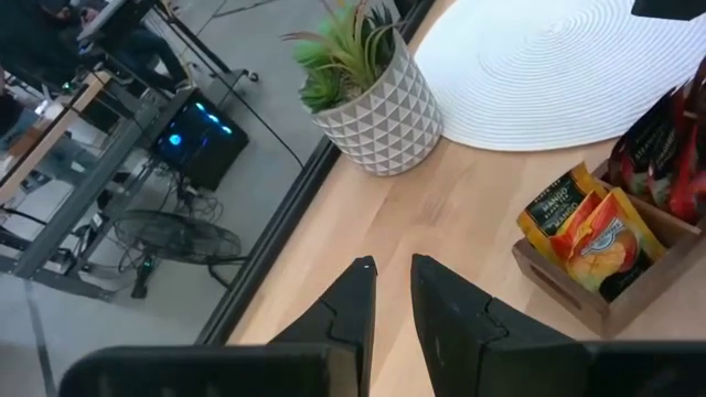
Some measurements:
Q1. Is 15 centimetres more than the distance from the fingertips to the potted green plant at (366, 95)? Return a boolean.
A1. false

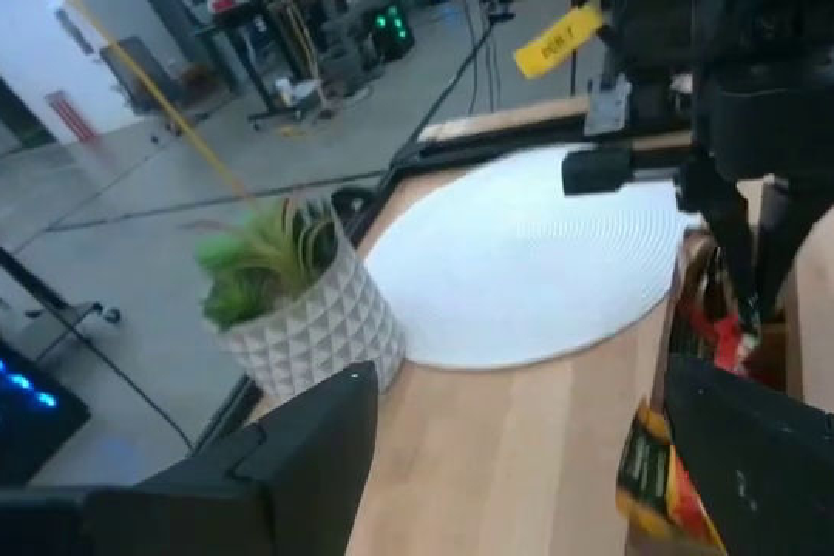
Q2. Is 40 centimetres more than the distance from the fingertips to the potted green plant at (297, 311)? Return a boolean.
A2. true

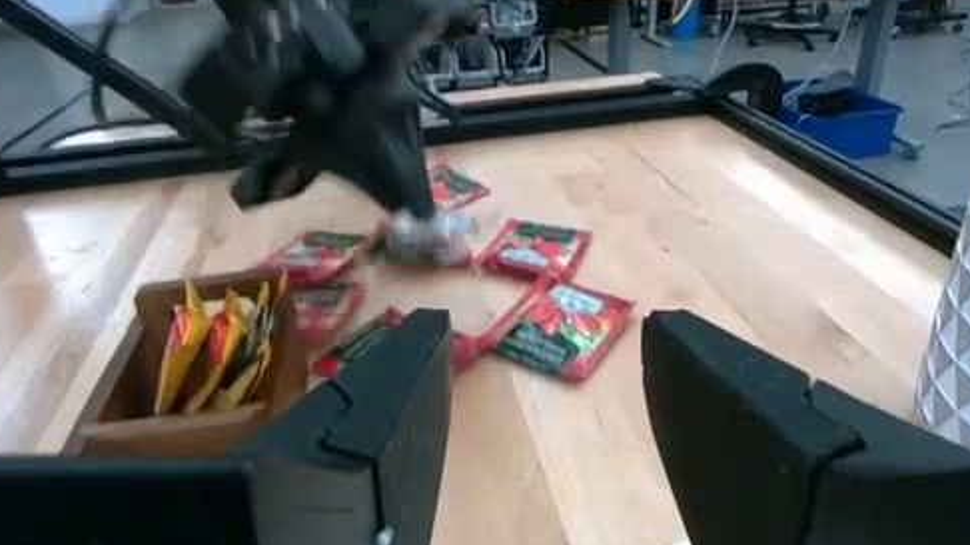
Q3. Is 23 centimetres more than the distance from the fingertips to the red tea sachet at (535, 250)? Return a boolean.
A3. false

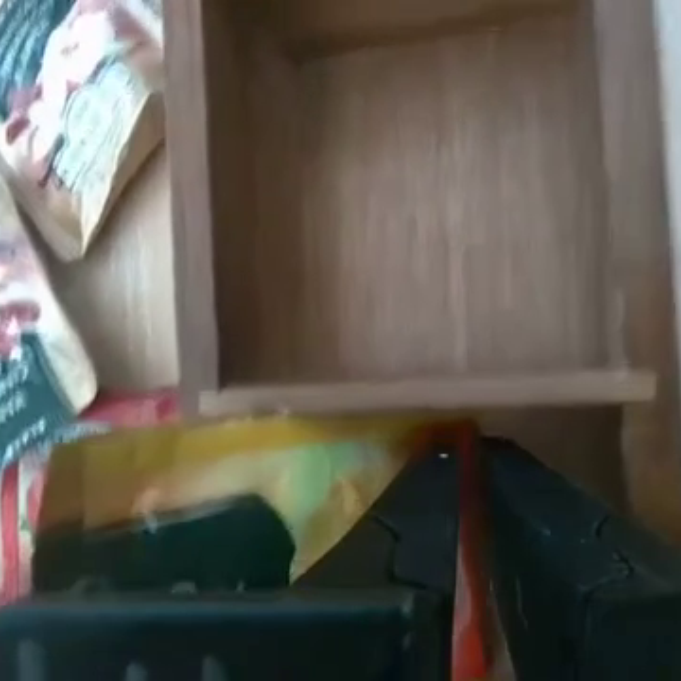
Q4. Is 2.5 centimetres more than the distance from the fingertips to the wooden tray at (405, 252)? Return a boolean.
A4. false

